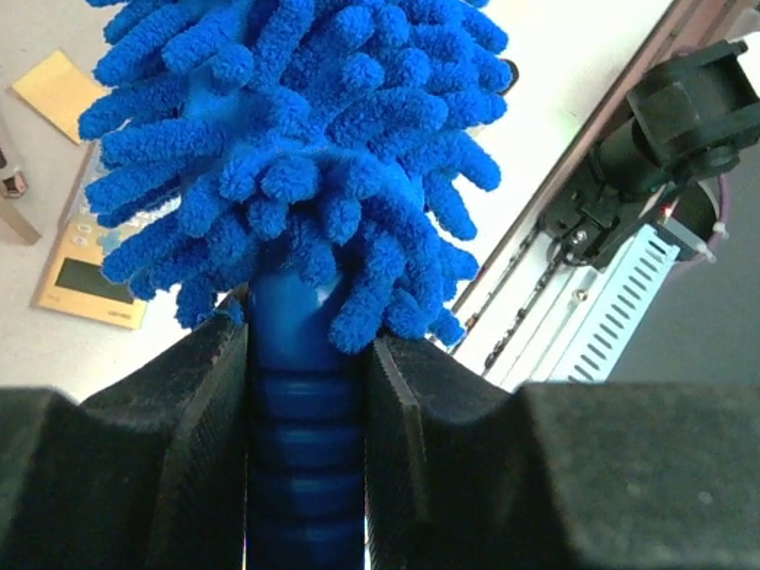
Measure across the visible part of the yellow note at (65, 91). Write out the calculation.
Actual span: about 5.2 cm
Endpoints: (43, 117), (82, 72)
Span in pixels = sqrt((82 - 43)^2 + (117 - 72)^2) = 60 px
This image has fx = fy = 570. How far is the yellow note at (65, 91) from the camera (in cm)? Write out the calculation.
Depth = focal length * actual span / span in pixels = 570 * 5.2 / 60 = 49.4 cm
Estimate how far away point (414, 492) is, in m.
0.062
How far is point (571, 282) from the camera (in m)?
0.489
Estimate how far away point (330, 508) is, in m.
0.105
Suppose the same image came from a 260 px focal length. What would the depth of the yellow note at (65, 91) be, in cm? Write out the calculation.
Depth = focal length * actual span / span in pixels = 260 * 5.2 / 60 = 22.5 cm
